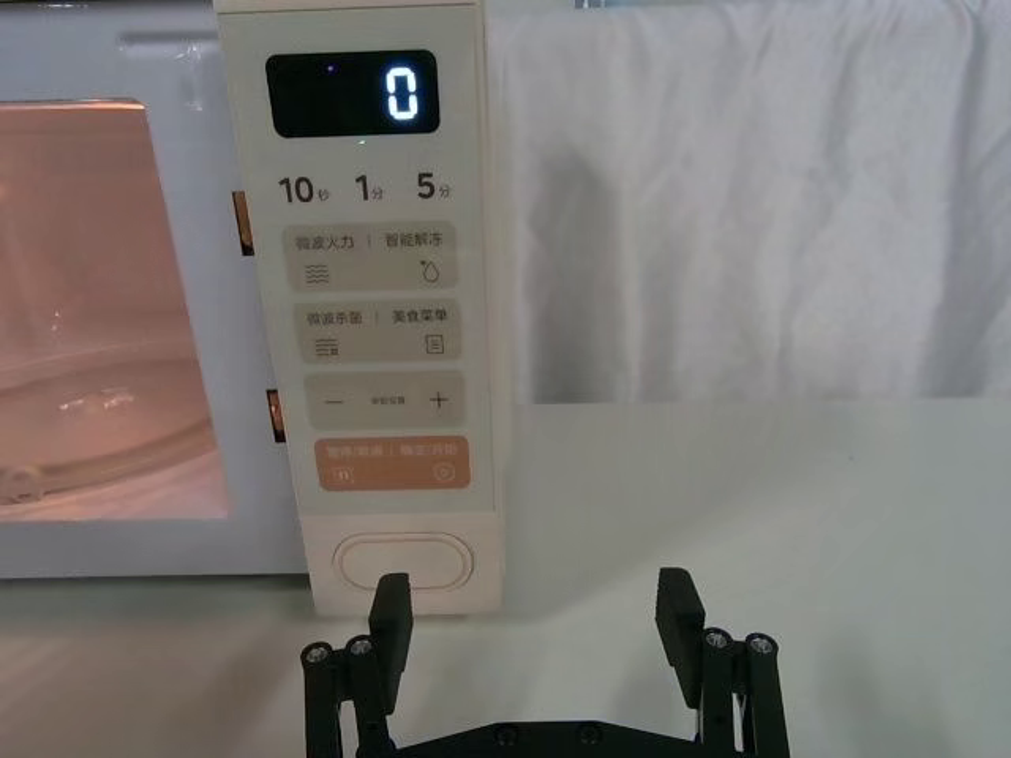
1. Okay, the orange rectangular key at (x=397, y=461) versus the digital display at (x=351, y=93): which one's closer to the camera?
The digital display.
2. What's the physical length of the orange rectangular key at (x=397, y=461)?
5.9 cm.
